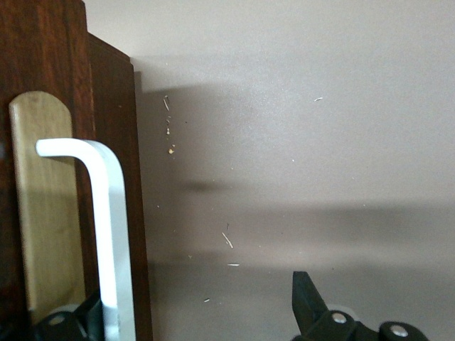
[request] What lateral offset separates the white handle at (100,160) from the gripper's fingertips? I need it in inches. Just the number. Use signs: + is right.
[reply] -1.7
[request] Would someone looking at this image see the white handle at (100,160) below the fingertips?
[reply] no
